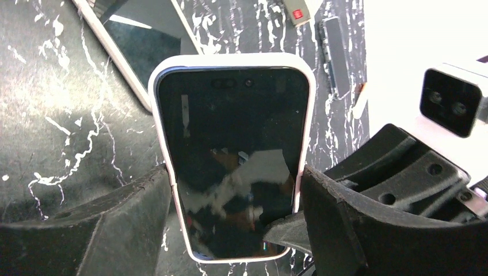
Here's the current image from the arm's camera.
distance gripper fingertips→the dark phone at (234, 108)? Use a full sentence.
The gap between the jaw tips and the dark phone at (234, 108) is about 5.0 cm.
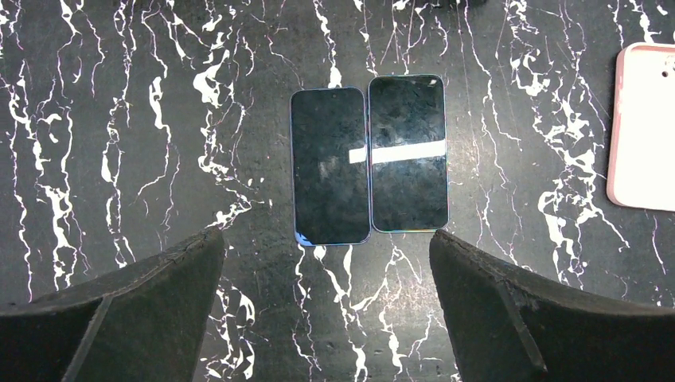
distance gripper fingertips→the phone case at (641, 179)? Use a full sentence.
The gap between the jaw tips and the phone case at (641, 179) is about 33.2 cm.
